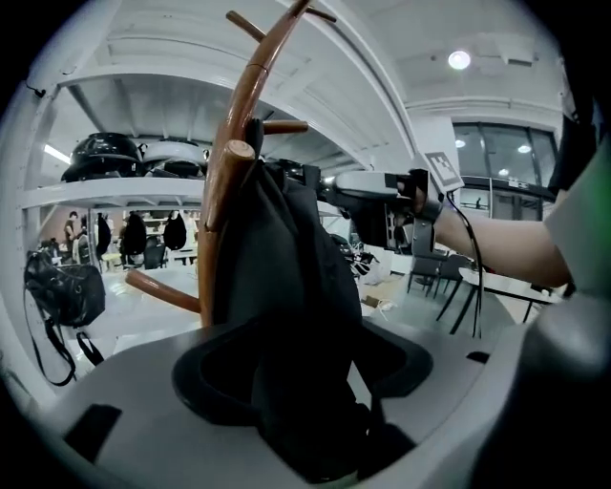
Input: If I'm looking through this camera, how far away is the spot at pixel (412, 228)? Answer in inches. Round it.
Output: about 7 inches
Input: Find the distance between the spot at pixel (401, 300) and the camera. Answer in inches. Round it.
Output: about 80 inches
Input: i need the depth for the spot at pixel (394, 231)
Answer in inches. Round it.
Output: about 7 inches
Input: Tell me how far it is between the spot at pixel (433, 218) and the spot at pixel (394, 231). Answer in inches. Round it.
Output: about 2 inches
